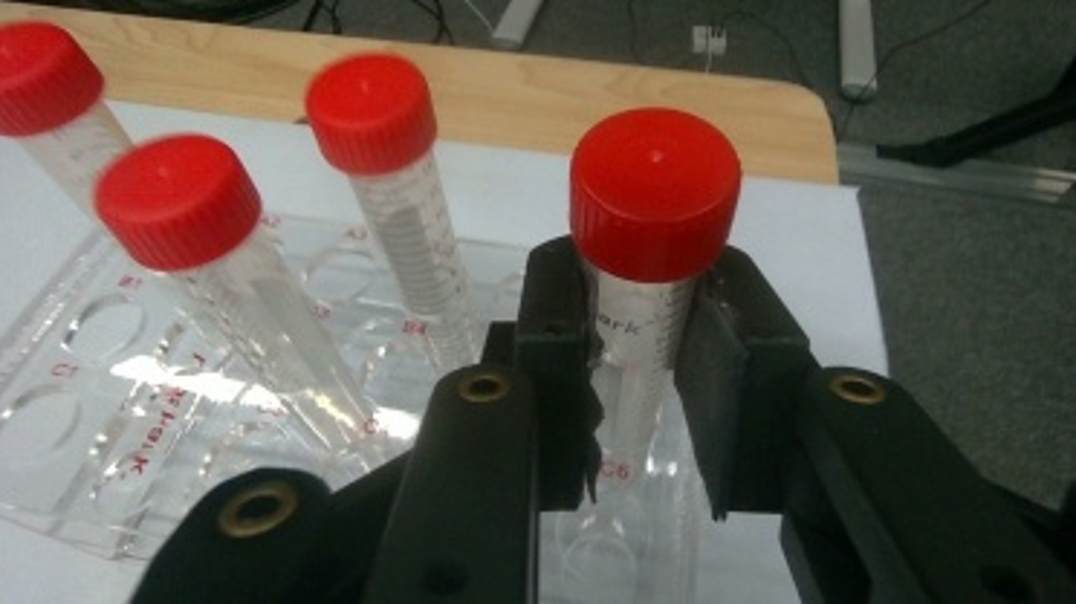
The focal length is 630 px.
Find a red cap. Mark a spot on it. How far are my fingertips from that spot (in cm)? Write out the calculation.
Where the fingertips would meet: pixel (621, 292), depth ≈ 11.2 cm
Red cap: pixel (30, 76), depth ≈ 11.0 cm
Forward = object depth - fingertip depth = 11.0 - 11.2 = -0.2 cm
Right of the fingertips ≈ -10.4 cm
Down from the fingertips ≈ -3.8 cm
Straight-line distance = √(forward² + right² + down²) = √((-0.2)² + (-10.4)² + (-3.8)²) = 11.1 cm
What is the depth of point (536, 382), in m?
0.075
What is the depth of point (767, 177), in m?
0.297
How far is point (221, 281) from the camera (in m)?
0.103
